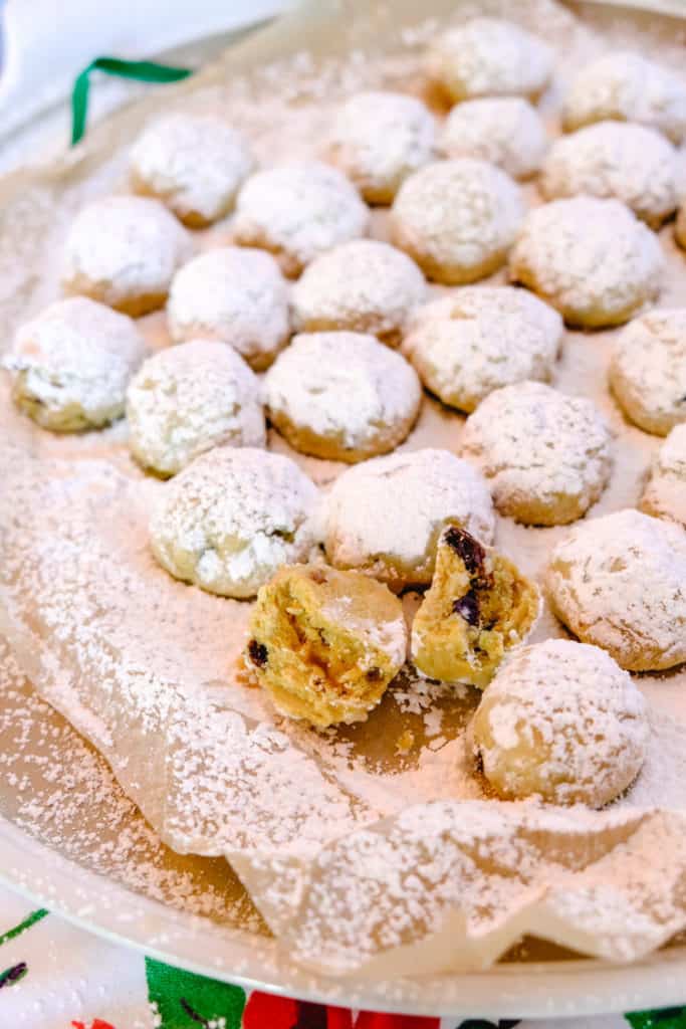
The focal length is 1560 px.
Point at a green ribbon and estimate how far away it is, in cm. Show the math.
Position in the image: (122, 72)
Edge pixels: (71, 104), (189, 68)
Apparent size = √((189 - 71)² + (104 - 68)²) = 123 px
Real size ≈ 4.2 cm
Distance from the camera = focal length × real size / apparent size = 1560 × 4.2 / 123 = 53.3 cm
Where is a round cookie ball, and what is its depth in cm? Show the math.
Position in the image: (560, 727)
Edge pixels: (470, 727), (647, 727)
Apparent size = 647 - 470 = 177 px
Real size ≈ 3.5 cm
Distance from the camera = focal length × real size / apparent size = 1560 × 3.5 / 177 = 30.8 cm
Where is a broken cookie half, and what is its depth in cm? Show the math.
Position in the image: (471, 611)
Edge pixels: (453, 681), (487, 548)
Apparent size = √((487 - 453)² + (681 - 548)²) = 137 px
Real size ≈ 2.9 cm
Distance from the camera = focal length × real size / apparent size = 1560 × 2.9 / 137 = 33.0 cm
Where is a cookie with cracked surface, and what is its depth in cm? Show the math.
Position in the image: (326, 643)
Edge pixels: (276, 573), (372, 707)
Apparent size = √((372 - 276)² + (707 - 573)²) = 165 px
Real size ≈ 3.5 cm
Distance from the camera = focal length × real size / apparent size = 1560 × 3.5 / 165 = 33.1 cm
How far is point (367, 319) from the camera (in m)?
0.41
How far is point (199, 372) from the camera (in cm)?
38.8
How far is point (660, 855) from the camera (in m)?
0.30
